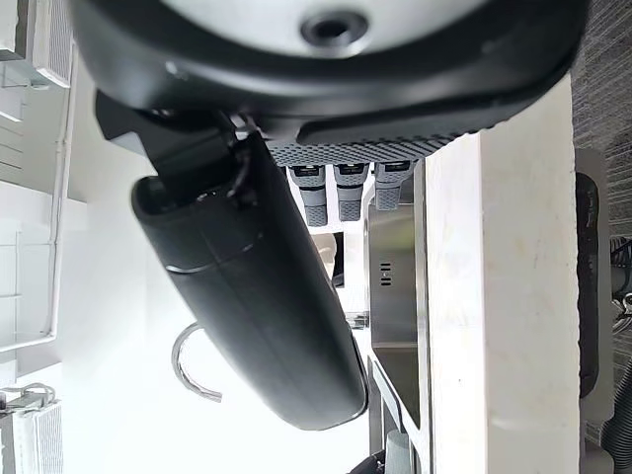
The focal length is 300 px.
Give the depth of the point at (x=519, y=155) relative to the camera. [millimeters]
186 millimeters
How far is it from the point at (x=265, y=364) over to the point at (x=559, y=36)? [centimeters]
8.1 centimeters
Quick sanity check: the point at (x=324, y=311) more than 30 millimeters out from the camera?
yes
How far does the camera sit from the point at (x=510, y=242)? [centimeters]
18.5 centimeters
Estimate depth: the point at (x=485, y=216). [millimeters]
188 millimeters
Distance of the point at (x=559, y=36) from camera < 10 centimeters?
yes
